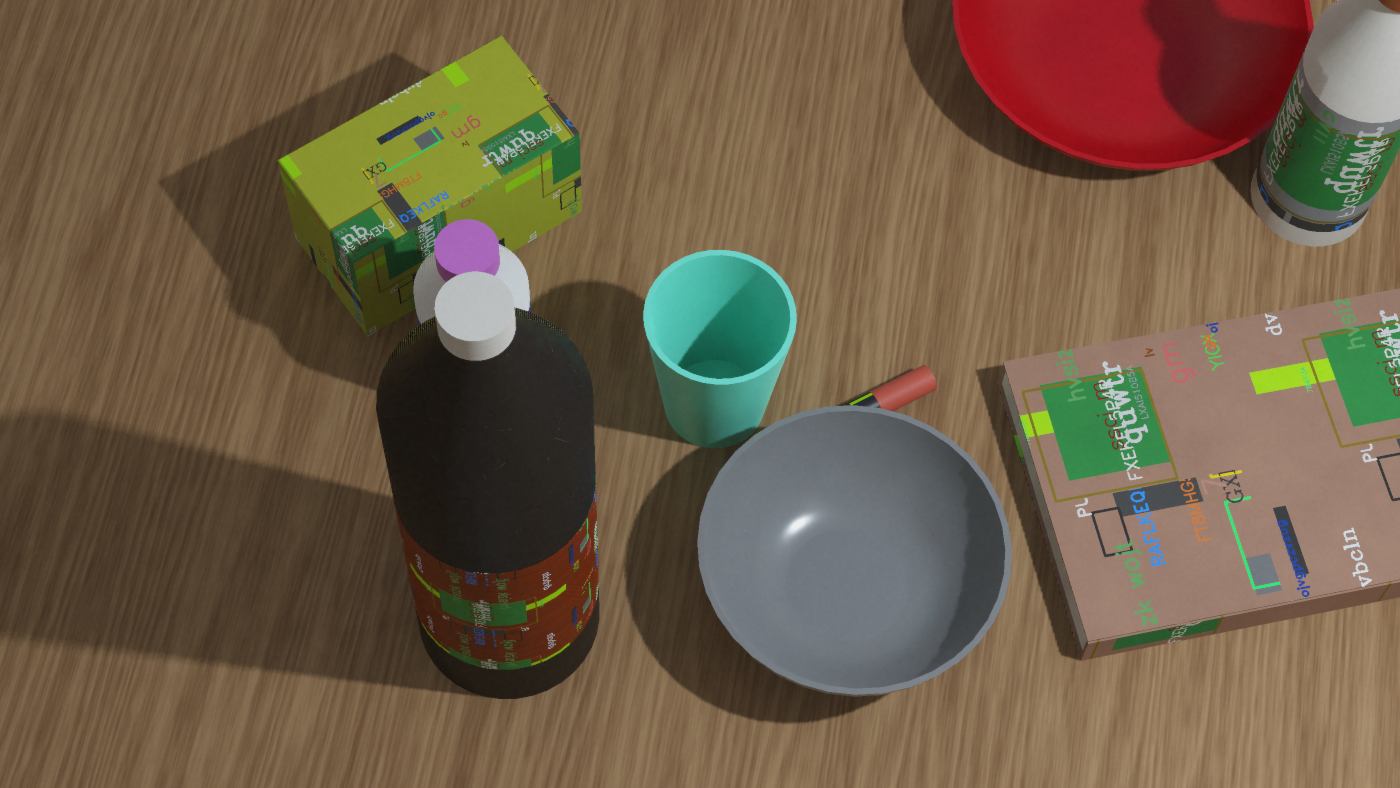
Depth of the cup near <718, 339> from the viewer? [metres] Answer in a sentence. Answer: The cup near <718, 339> sits about 1.3 meters away.
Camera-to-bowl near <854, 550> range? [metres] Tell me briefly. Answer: 1.3 meters, roughly.
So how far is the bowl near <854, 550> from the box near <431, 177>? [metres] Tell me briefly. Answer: About 0.3 meters, straight-line.
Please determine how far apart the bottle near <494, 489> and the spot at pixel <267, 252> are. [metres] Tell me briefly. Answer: Straight line: 0.4 meters.
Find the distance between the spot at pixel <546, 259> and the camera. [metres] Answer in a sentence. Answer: The camera is 1.3 meters from the spot at pixel <546, 259>.
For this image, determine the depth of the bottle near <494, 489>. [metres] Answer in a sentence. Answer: I'd estimate 1.0 meters.
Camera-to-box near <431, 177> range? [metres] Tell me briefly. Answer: Close to 1.3 meters.
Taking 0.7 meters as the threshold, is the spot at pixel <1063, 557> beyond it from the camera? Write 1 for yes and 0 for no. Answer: 1
